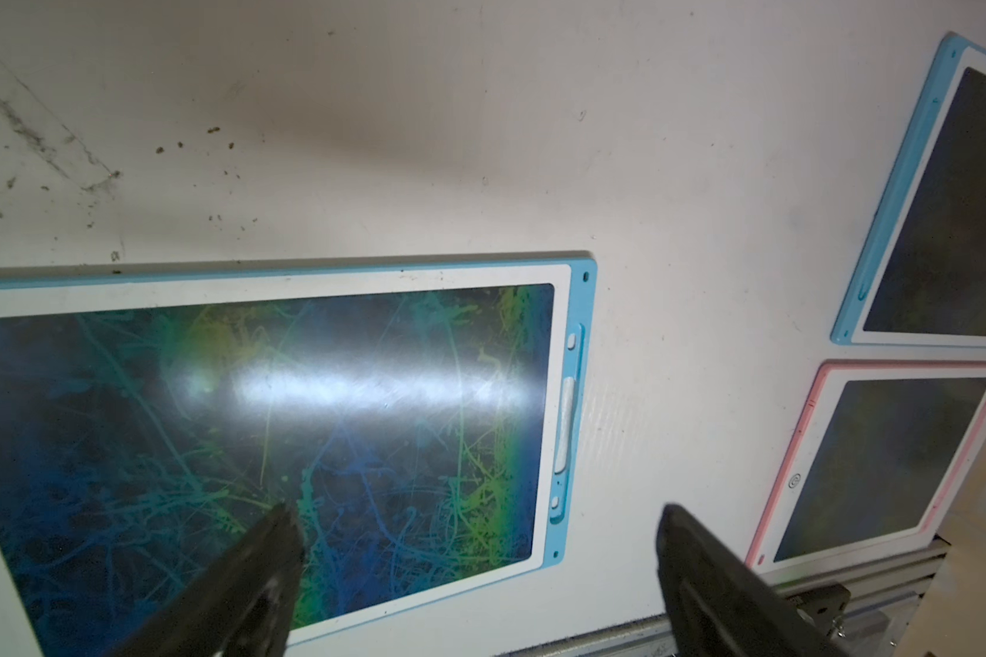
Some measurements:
The pink-framed writing tablet — left of the gripper or not?
No

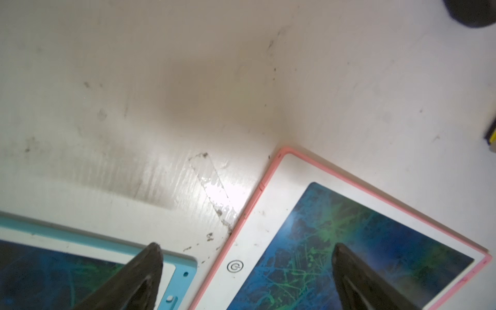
The tablet at pixel [312, 217] — left of the gripper or not?
No

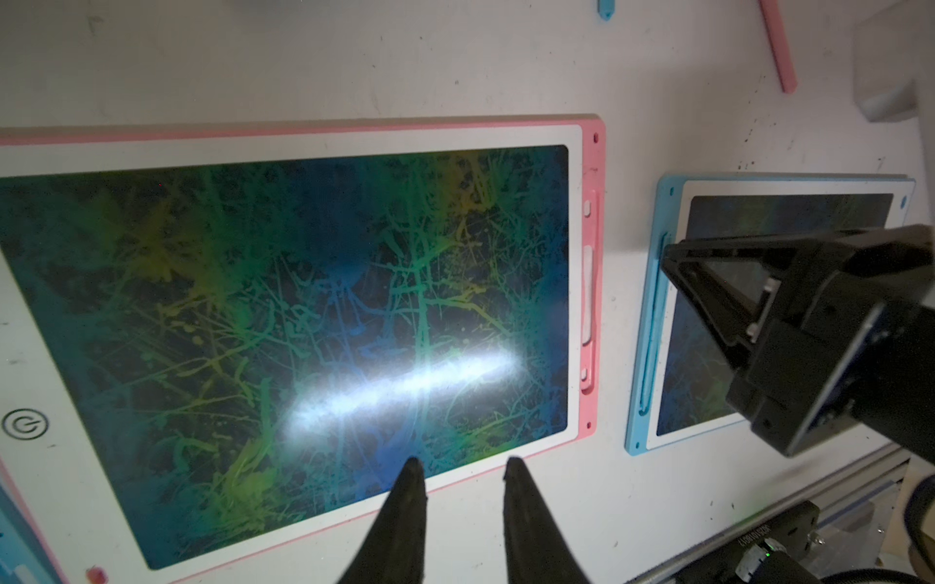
The pink-framed tablet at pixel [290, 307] — left of the gripper or not?
Yes

